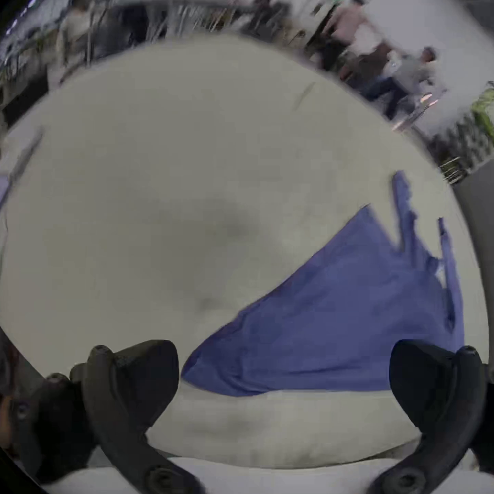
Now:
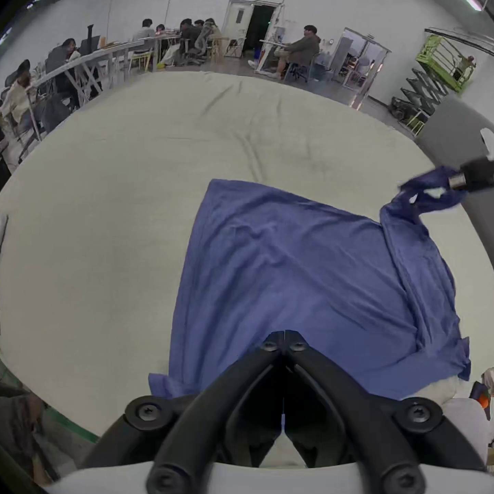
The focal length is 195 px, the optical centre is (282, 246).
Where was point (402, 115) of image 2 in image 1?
[439, 155]
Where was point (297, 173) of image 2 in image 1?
[373, 201]
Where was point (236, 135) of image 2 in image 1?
[325, 142]
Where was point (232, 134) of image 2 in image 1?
[321, 139]
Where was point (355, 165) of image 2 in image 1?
[411, 205]
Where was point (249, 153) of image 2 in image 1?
[337, 166]
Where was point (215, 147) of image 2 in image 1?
[308, 148]
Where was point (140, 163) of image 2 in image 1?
[234, 134]
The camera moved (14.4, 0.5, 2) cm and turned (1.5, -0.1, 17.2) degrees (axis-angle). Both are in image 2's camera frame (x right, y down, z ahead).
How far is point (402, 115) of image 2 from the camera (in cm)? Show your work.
Same point in image 1: (439, 155)
Lens distortion: too large to triangulate
Depth ≈ 446.5 cm
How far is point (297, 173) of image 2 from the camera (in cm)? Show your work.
Same point in image 1: (373, 201)
Lens distortion: too large to triangulate
Depth ≈ 41.0 cm
